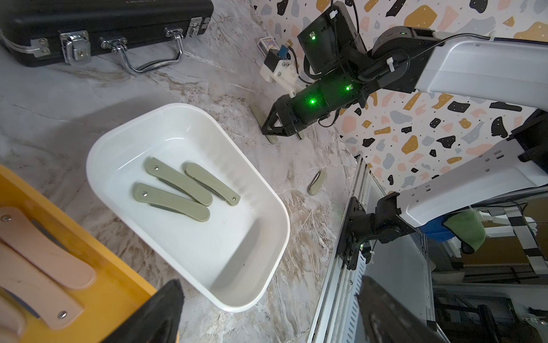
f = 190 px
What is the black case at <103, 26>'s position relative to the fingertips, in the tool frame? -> left: 20.3 centimetres / up: 13.7 centimetres / forward: 22.5 centimetres
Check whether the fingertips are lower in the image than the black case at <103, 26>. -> yes
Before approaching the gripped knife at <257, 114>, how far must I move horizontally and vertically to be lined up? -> left: 3.1 centimetres / up: 1.1 centimetres
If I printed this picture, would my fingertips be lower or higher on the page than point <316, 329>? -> higher
